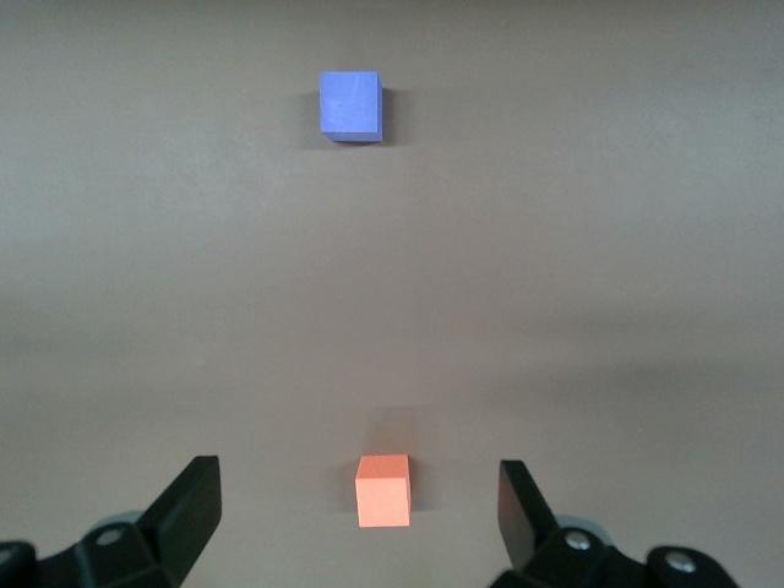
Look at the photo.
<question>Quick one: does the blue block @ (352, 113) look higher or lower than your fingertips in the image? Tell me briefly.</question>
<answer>In the image, the blue block @ (352, 113) appears higher than the fingertips.</answer>
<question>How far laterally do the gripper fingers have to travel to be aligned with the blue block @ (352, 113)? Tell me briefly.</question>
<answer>Just about 0.030 metres left.</answer>
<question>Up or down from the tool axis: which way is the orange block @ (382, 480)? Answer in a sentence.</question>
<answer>The gripper should go down.</answer>
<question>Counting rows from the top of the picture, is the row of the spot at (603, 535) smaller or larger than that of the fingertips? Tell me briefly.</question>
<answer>The row number is larger for the spot at (603, 535).</answer>
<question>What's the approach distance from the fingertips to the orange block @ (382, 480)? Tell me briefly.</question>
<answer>0.376 metres in the pointing direction.</answer>
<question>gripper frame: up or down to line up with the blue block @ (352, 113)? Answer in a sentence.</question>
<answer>Move the gripper up.</answer>
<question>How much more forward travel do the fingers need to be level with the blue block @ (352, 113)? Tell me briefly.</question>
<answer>0.351 metres or so.</answer>
